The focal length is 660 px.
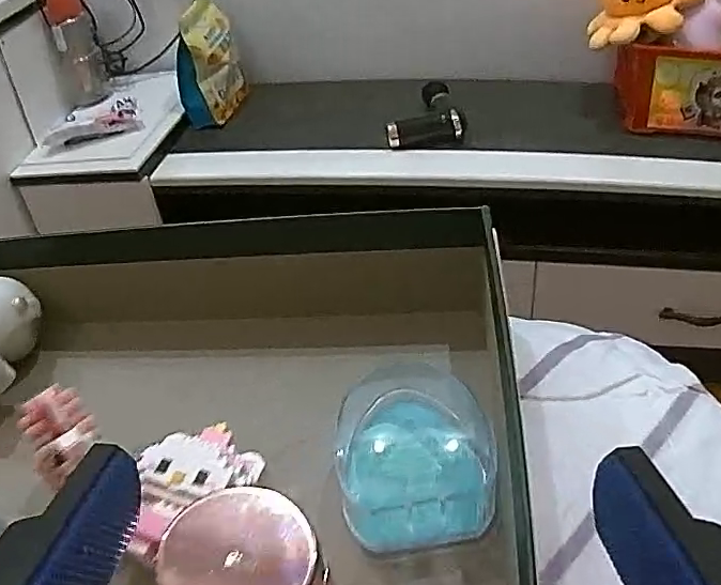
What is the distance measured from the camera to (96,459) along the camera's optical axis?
4.08 inches

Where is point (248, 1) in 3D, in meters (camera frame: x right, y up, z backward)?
(-0.220, 0.570, -1.196)

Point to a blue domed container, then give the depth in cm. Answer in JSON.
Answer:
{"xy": [419, 474], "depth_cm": 23.1}

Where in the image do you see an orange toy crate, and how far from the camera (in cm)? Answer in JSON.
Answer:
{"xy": [714, 94], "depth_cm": 92.7}

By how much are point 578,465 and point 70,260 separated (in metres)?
0.243

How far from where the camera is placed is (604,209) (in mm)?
989

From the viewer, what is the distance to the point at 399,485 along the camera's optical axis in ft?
0.750

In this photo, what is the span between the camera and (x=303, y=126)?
1131mm

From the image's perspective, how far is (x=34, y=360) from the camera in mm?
302

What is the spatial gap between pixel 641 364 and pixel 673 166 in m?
0.778

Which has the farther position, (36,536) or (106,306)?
(106,306)

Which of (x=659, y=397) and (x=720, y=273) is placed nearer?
(x=659, y=397)

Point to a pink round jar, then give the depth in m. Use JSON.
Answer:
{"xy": [247, 563], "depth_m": 0.161}

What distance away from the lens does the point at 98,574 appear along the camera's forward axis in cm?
9.2

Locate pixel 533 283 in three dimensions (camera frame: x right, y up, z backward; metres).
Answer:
(0.276, 0.013, -1.033)

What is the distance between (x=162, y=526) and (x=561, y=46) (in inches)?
46.00

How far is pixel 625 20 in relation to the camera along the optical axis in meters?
0.925

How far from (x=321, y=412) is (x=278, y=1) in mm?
1118

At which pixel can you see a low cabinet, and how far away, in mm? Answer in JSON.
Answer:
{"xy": [503, 168], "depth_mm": 959}

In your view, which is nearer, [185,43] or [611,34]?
[611,34]

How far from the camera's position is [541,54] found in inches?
45.65
